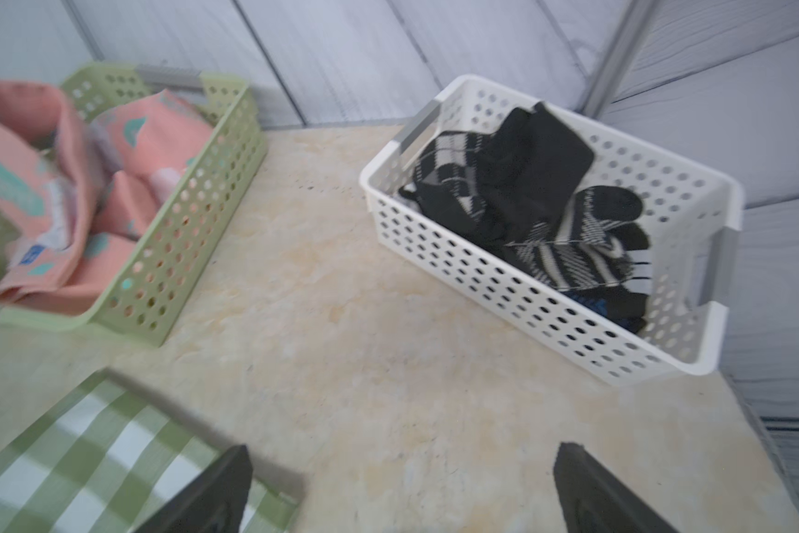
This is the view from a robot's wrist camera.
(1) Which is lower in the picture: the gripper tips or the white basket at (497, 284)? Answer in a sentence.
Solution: The gripper tips are lower in the picture.
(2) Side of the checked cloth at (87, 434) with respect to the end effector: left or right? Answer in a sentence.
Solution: In the photo, the checked cloth at (87, 434) is found to the left of the gripper.
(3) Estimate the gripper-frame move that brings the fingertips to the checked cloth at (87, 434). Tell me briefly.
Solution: Move 24.3 cm left, 11.8 cm down and 9.5 cm forward.
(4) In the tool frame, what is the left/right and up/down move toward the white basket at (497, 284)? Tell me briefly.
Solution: Move 7.7 cm right and 4.1 cm down.
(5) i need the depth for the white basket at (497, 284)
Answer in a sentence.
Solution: Seen from the camera, the white basket at (497, 284) lies at a depth of 27.0 cm.
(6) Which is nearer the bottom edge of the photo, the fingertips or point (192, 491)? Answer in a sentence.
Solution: Point (192, 491) is nearer the bottom of the photo than the fingertips.
